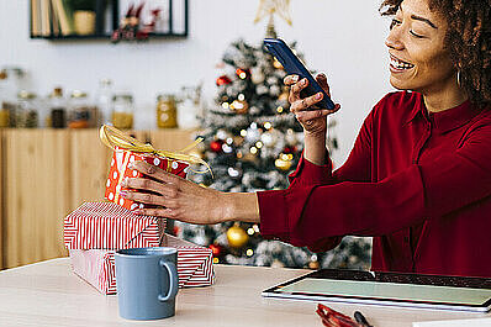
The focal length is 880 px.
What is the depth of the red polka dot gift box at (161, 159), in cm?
136.7
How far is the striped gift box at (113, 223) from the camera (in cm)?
136.1
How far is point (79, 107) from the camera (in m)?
4.13
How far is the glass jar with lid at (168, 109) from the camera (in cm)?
397.9
